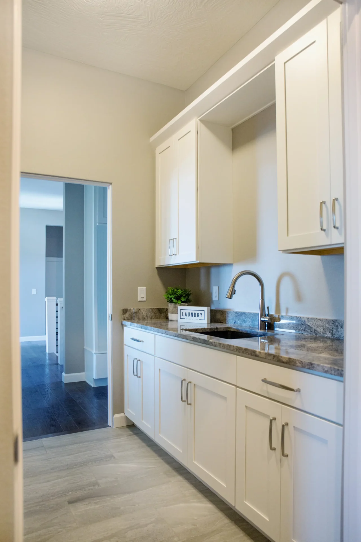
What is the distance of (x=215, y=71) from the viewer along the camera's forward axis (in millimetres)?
3086

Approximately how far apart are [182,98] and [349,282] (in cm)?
291

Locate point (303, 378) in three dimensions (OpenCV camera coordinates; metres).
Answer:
(0.45, 0.39, 1.40)

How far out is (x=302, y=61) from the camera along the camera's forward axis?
1.81 m

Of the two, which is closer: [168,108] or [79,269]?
[168,108]

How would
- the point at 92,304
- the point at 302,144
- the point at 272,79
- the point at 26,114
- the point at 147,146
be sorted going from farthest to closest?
1. the point at 92,304
2. the point at 147,146
3. the point at 26,114
4. the point at 272,79
5. the point at 302,144

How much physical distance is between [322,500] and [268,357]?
51cm

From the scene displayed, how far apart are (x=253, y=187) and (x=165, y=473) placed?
1926 mm

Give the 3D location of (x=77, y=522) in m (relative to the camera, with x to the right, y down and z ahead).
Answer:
(-0.50, 1.23, 1.89)

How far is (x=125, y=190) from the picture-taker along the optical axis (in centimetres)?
326

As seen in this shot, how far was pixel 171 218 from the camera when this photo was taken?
3.09 m

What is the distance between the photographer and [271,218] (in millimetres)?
2488

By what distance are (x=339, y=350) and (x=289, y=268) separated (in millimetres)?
788

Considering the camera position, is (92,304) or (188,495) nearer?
(188,495)

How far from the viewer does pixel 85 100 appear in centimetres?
311

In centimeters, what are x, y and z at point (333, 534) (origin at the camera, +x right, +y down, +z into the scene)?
(51, 87, 127)

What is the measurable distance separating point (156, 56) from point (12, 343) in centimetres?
299

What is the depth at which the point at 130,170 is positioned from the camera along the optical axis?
3289 millimetres

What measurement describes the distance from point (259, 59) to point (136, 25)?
1.07 metres

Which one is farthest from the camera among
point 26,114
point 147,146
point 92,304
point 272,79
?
point 92,304

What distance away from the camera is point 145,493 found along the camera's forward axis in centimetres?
213

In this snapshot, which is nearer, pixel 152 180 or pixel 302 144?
pixel 302 144

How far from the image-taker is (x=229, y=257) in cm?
285
